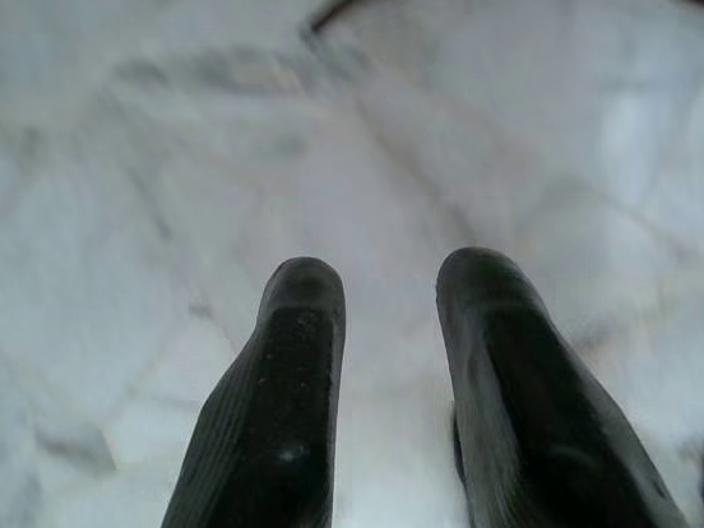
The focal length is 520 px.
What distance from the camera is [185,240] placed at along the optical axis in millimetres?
745

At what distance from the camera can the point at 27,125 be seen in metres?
0.83

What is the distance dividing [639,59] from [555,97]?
6.30 inches

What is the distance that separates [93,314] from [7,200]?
0.869 ft

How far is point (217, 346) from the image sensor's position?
0.69 metres

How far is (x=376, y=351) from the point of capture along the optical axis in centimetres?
66.3

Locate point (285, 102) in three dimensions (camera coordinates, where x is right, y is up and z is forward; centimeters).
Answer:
(-10.4, 25.0, 80.2)

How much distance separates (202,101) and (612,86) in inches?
25.37

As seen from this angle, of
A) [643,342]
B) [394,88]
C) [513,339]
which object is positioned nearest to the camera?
[513,339]

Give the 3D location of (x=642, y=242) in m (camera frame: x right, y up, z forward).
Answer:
(0.385, 0.028, 0.681)

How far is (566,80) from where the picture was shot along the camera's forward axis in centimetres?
80.4

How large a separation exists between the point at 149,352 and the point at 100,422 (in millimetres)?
110

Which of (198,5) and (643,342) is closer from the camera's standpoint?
(643,342)

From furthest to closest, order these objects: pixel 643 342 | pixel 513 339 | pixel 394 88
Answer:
pixel 394 88 > pixel 643 342 > pixel 513 339

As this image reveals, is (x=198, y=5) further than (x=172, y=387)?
Yes

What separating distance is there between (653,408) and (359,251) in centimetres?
41.7

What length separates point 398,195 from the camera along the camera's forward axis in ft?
2.35

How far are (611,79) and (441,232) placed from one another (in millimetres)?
393

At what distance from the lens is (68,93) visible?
83.8 centimetres

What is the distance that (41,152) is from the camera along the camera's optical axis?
2.715ft

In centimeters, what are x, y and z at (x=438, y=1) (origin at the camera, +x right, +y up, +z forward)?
(14.2, 43.1, 84.4)

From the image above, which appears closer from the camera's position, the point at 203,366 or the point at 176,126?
the point at 203,366

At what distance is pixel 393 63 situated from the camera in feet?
2.65
